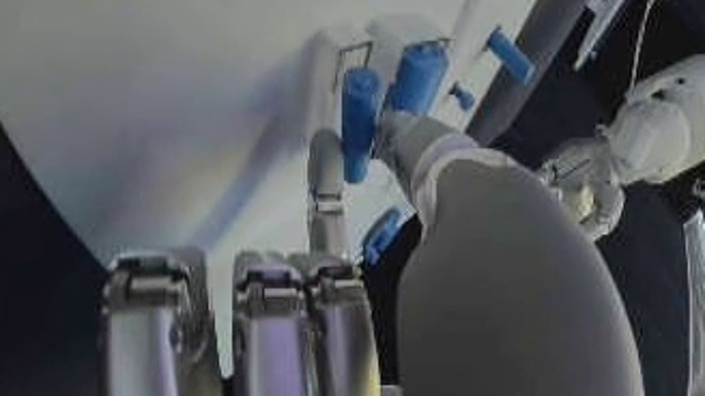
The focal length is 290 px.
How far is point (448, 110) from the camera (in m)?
0.257
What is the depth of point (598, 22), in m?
1.023
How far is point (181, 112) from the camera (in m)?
0.084
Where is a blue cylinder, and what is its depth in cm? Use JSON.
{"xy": [514, 61], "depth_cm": 20.0}
